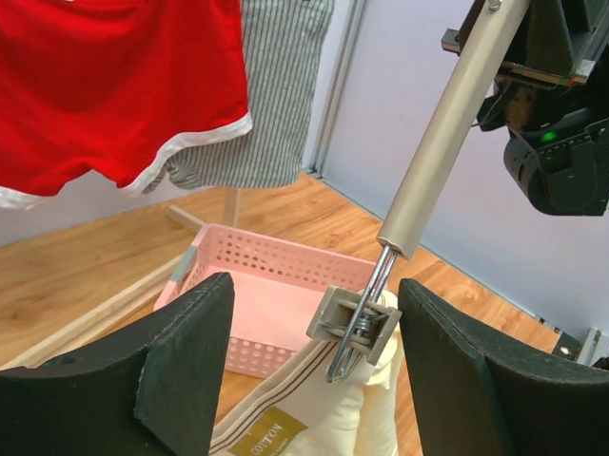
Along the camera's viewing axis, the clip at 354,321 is 14 cm out.
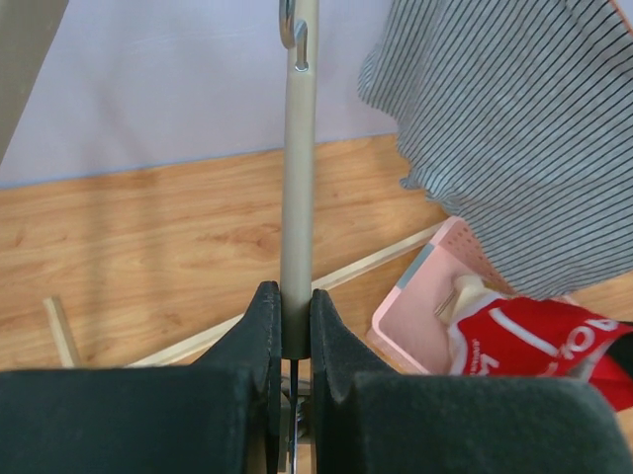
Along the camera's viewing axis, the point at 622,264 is 34 cm out.
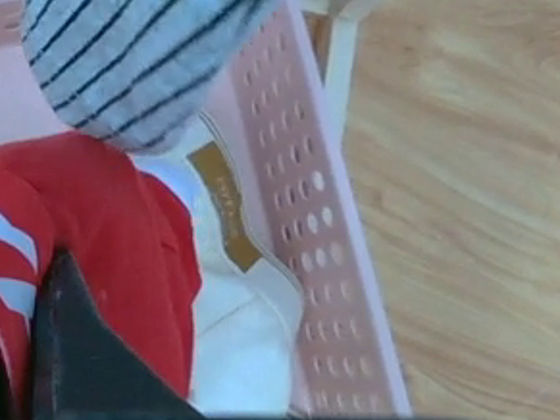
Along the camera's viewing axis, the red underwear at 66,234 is 14 cm out.
